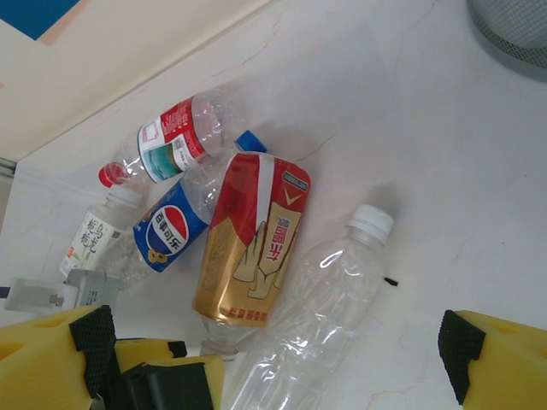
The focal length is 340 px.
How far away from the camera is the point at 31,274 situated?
1.793 ft

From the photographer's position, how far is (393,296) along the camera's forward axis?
0.829 feet

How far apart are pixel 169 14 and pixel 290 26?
0.590 ft

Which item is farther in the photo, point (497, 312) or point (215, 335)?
point (215, 335)

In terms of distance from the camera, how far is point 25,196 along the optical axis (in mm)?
648

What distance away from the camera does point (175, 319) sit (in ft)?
1.176

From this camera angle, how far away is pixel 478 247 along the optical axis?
0.233 meters

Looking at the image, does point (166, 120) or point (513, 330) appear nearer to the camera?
point (513, 330)

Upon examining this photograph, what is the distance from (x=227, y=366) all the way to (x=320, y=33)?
14.02 inches

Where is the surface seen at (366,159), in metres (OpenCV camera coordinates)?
(0.083, -0.040, 0.297)

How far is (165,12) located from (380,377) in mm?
495

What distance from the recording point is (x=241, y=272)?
0.861ft

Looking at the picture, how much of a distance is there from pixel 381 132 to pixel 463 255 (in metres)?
0.123

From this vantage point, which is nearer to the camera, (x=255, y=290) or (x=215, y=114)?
(x=255, y=290)

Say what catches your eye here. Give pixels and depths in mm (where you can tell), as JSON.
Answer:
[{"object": "clear bottle", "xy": [316, 316]}, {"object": "gold-and-red labelled bottle", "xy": [252, 248], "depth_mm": 264}, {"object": "Pepsi-labelled bottle", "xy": [167, 239], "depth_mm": 337}, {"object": "red-capped bottle", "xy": [175, 141], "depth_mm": 378}]

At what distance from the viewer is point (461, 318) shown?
0.084m

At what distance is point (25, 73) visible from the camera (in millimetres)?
531

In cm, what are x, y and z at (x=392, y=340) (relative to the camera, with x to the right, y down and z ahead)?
(8.9, 9.9, 24.5)
